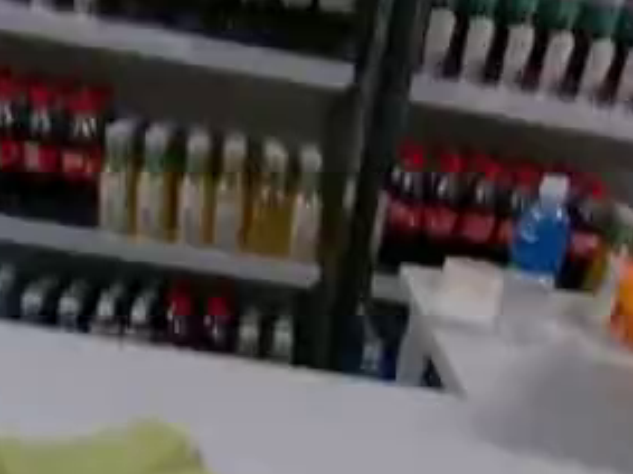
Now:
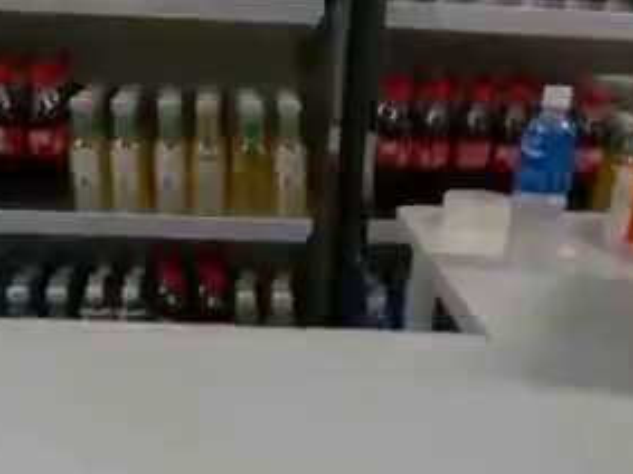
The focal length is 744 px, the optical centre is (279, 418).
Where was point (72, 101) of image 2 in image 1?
[108, 130]
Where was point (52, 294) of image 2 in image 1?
[64, 306]
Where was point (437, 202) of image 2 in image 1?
[438, 266]
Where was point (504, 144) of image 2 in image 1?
[508, 220]
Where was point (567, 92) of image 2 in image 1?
[564, 183]
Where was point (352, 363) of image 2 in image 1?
[338, 406]
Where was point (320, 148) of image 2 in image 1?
[336, 203]
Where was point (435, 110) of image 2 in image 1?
[446, 182]
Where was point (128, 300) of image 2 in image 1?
[136, 321]
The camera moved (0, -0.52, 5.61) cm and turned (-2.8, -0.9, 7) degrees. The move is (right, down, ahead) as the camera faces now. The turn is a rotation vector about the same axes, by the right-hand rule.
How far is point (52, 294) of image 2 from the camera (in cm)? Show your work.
Same point in image 1: (64, 306)
Lens distortion: small
Without the rotation = (64, 306) rotated by (2.8, 0.9, -7) degrees = (61, 296)
Shift in x = 61 − 52 = 9 px, too small to triangulate
Estimated depth ≈ 141.3 cm
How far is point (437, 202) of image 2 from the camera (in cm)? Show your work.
Same point in image 1: (438, 266)
Lens distortion: small
Without the rotation = (438, 266) rotated by (2.8, 0.9, -7) degrees = (430, 208)
Shift in x = 430 − 437 = -7 px, too small to triangulate
Estimated depth ≈ 137.8 cm
